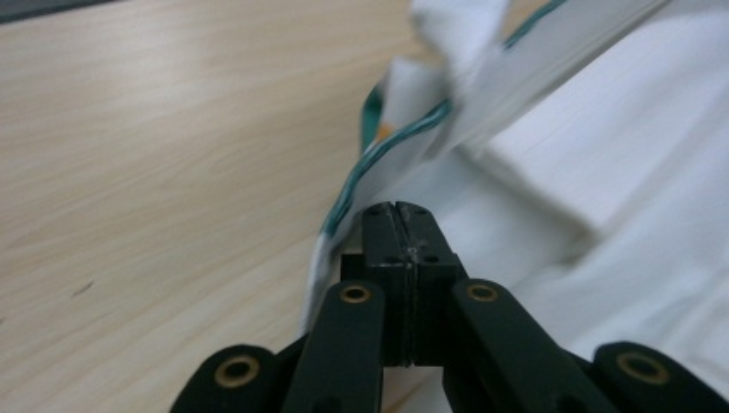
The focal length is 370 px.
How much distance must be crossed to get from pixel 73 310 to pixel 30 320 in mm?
17

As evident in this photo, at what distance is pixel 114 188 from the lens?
0.202m

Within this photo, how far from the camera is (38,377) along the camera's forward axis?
6.23 inches

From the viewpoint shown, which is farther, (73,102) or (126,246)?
(73,102)

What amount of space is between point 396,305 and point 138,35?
10.81 inches

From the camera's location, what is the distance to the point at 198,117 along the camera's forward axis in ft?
0.754

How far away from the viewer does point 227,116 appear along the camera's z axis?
0.233 meters

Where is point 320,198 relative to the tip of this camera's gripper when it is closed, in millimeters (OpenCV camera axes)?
(-35, -12, 102)

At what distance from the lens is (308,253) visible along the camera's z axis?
20.0 cm

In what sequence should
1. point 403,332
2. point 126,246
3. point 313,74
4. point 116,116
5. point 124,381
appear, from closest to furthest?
1. point 403,332
2. point 124,381
3. point 126,246
4. point 116,116
5. point 313,74

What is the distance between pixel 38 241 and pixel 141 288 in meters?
0.058

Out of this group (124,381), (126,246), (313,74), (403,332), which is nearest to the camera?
(403,332)

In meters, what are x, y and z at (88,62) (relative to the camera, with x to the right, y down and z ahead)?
(-0.177, -0.092, 0.238)

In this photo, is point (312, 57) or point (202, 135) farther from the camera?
point (312, 57)

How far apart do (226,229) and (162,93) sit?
105 millimetres

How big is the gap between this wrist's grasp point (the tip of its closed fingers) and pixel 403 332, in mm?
38

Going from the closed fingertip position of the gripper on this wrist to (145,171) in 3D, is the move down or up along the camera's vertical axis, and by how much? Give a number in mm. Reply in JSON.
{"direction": "up", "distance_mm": 27}

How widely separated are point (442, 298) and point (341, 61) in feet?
0.746

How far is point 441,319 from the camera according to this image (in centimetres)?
8.0

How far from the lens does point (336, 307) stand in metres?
0.069

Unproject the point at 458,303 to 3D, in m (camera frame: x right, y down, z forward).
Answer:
(0.017, 0.018, 0.069)

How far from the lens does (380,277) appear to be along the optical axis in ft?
0.265

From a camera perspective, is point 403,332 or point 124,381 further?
point 124,381

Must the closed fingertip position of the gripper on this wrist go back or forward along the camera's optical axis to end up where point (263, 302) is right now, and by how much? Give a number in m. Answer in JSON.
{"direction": "forward", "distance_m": 0.072}

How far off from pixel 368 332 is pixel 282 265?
0.140 metres

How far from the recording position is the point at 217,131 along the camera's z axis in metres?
0.227

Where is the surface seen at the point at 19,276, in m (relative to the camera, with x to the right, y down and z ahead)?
(-0.163, 0.033, 0.175)
